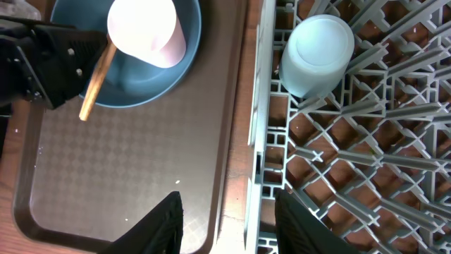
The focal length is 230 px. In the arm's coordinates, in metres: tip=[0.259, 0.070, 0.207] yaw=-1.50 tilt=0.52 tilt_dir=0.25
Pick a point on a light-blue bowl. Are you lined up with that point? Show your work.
Light-blue bowl: pixel (138, 81)
Going straight down, the gripper lands at: (240, 165)
Gap right in the image: about -0.145 m
Gap up in the image: about 0.117 m
Image right, in the arm's axes = (cos(yaw), sin(yaw)) = (cos(-1.50), sin(-1.50)) = (0.071, -0.997)
Image up, in the arm's axes = (-sin(yaw), cos(yaw)) = (0.997, 0.071)
Move = gap right * image right + gap up * image up = -0.145 * (0.071, -0.997) + 0.117 * (0.997, 0.071) = (0.106, 0.153) m
Target = tip + move = (0.259, 0.070) + (0.106, 0.153) = (0.365, 0.223) m
Length of the move = sqrt(0.106^2 + 0.153^2) = 0.186 m
Lined up (within 0.02 m)? 0.186 >= 0.02, so no
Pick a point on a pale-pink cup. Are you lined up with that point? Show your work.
Pale-pink cup: pixel (144, 28)
Going straight down, the gripper lands at: (240, 165)
Gap right in the image: about -0.098 m
Gap up in the image: about 0.148 m
Image right, in the arm's axes = (cos(yaw), sin(yaw)) = (cos(-1.50), sin(-1.50)) = (0.071, -0.997)
Image up, in the arm's axes = (-sin(yaw), cos(yaw)) = (0.997, 0.071)
Move = gap right * image right + gap up * image up = -0.098 * (0.071, -0.997) + 0.148 * (0.997, 0.071) = (0.141, 0.108) m
Target = tip + move = (0.259, 0.070) + (0.141, 0.108) = (0.400, 0.178) m
Length of the move = sqrt(0.141^2 + 0.108^2) = 0.178 m
Lined up (within 0.02 m)? 0.178 >= 0.02, so no
